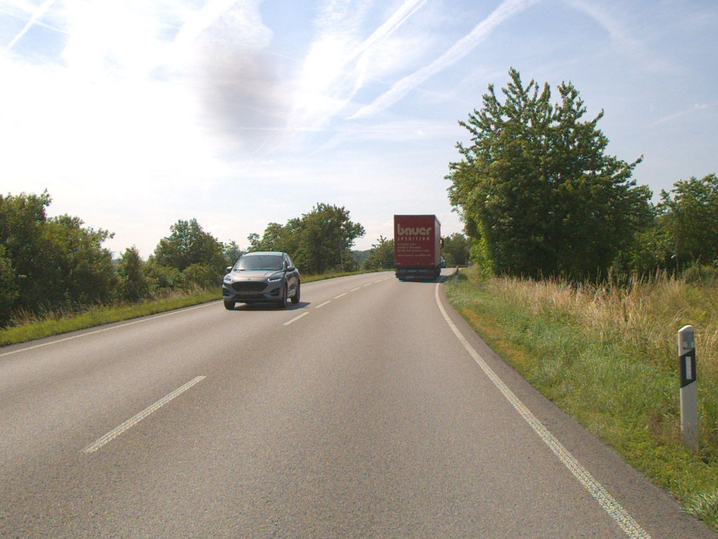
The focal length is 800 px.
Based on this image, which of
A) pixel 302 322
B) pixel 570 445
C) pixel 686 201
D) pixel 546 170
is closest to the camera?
pixel 570 445

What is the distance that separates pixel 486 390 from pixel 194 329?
908cm

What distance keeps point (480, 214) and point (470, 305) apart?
11.4 meters

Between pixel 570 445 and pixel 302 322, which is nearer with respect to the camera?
pixel 570 445

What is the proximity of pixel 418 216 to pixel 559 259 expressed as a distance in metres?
10.9

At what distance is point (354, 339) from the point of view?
48.5ft

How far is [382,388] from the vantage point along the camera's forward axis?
30.6 ft

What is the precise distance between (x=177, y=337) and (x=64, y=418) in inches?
301

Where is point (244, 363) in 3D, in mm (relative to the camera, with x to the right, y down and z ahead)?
(-1611, 1268, 11479)

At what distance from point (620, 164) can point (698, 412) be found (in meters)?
33.4

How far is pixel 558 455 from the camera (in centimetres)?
623

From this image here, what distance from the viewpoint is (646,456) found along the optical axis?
608 centimetres

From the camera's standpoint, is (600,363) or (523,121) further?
(523,121)

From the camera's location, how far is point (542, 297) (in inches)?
789

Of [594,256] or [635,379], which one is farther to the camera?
[594,256]

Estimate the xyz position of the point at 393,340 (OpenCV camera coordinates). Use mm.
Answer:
(629, 1235, 14773)

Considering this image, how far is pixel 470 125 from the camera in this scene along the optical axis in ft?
124

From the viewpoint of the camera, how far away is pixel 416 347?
13.6m

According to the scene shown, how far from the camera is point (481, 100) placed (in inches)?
1441

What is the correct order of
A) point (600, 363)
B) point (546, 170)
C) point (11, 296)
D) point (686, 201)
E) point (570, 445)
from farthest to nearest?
1. point (686, 201)
2. point (546, 170)
3. point (11, 296)
4. point (600, 363)
5. point (570, 445)

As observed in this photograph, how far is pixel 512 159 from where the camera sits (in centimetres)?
3376

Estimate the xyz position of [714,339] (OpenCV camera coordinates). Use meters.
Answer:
(4.93, 0.92, 10.99)

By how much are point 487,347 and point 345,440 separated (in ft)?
24.3
